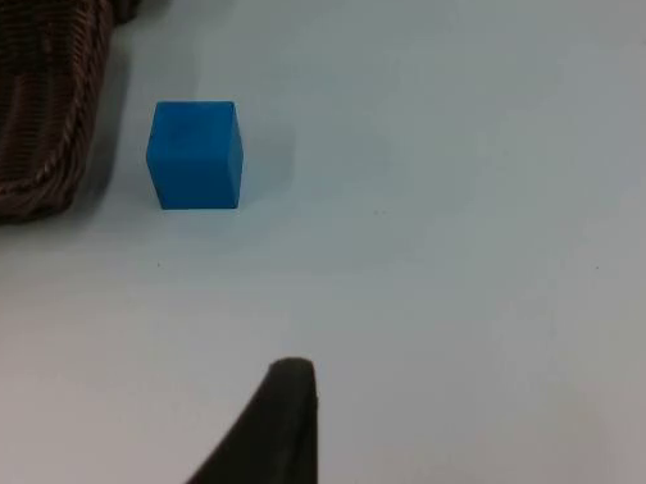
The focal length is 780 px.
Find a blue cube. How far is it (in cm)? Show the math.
Position in the image: (195, 155)
Edges: (194, 101), (194, 209)
Apparent size = 209 − 101 = 108 px
Actual size ≈ 6.8 cm
Depth = focal length × actual size ÷ apparent size = 780 × 6.8 ÷ 108 = 49.1 cm
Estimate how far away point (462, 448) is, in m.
0.398
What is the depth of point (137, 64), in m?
0.593
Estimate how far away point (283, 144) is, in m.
0.537
